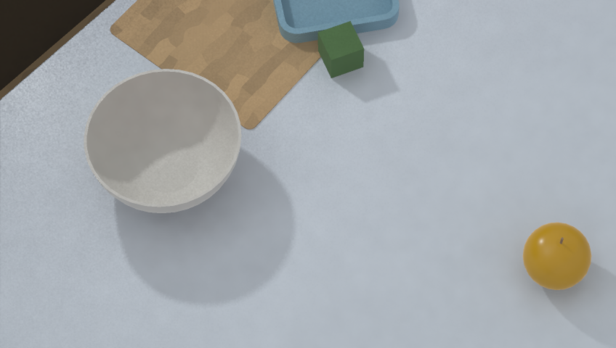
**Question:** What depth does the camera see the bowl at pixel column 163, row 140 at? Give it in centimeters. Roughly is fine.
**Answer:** Around 170 centimeters.

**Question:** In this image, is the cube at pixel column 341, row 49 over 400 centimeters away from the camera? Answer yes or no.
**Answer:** No

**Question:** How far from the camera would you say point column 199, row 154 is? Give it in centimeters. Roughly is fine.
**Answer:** It's 169 centimeters away.

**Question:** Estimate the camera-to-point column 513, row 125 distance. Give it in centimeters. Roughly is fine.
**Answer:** Its depth is about 171 centimeters.

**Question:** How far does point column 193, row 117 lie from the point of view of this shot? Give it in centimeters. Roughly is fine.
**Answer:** Roughly 170 centimeters from the viewpoint.

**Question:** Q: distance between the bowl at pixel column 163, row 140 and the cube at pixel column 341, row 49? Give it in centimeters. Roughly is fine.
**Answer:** That's roughly 21 centimeters.

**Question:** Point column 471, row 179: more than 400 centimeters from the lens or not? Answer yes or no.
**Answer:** No

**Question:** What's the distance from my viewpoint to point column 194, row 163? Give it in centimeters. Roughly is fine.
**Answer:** Around 169 centimeters.

